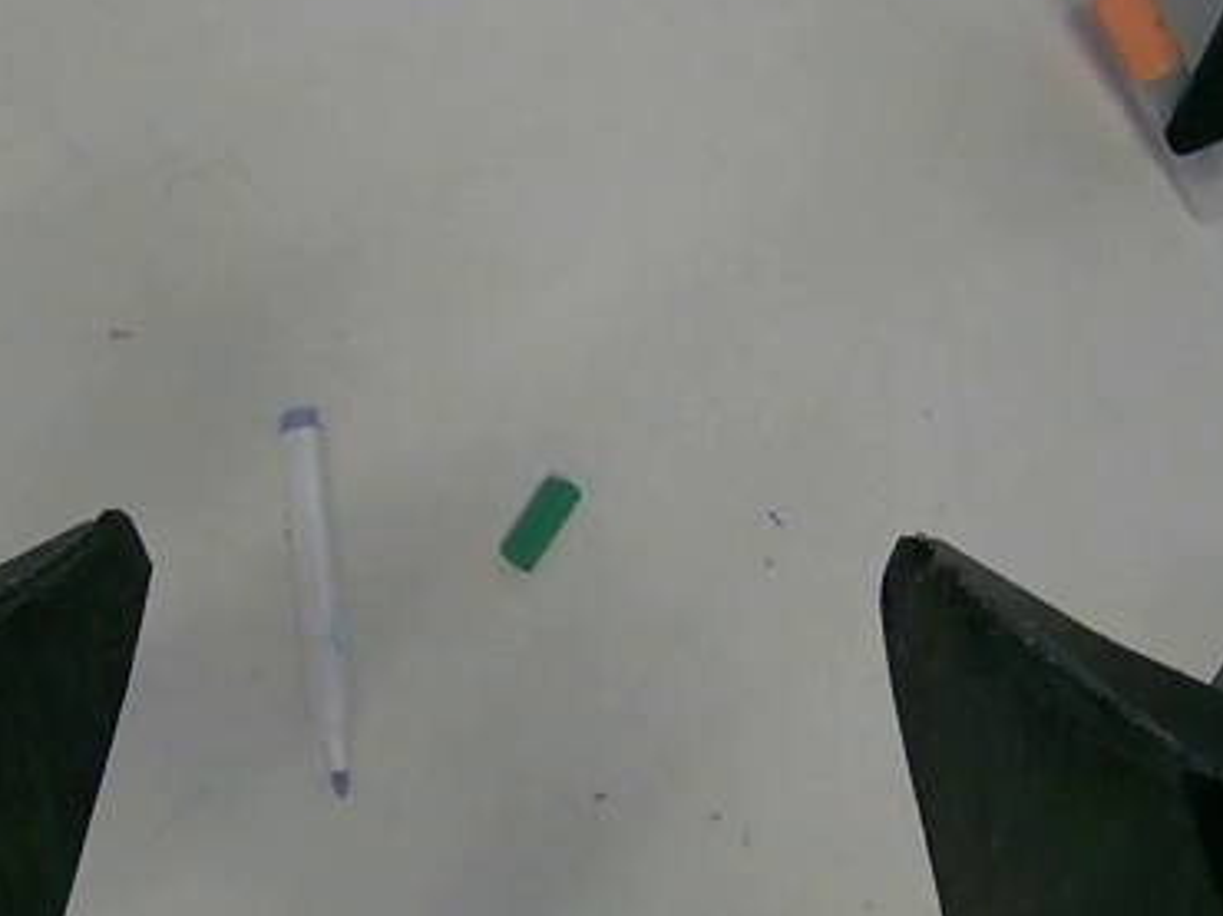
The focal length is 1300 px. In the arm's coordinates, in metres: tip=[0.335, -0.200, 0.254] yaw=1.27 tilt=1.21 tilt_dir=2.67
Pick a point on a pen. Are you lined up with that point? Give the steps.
Pen: at (309, 596)
Where the gripper would land if lowered vertically: (185, 691)
Offset right in the image ≈ 0.033 m
Offset up in the image ≈ 0.029 m
Image right, in the arm's axes = (cos(yaw), sin(yaw)) = (cos(1.27), sin(1.27)) = (0.296, 0.955)
Image up, in the arm's axes = (-sin(yaw), cos(yaw)) = (-0.955, 0.296)
Move = offset right × image right + offset up × image up = 0.033 × (0.296, 0.955) + 0.029 × (-0.955, 0.296) = (-0.018, 0.040) m
Target = tip + move = (0.335, -0.200) + (-0.018, 0.040) = (0.317, -0.160) m
Length of the move = √((-0.018)² + 0.040²) = 0.044 m
Lined up (within 0.02 m)? 0.044 ≥ 0.02, so no
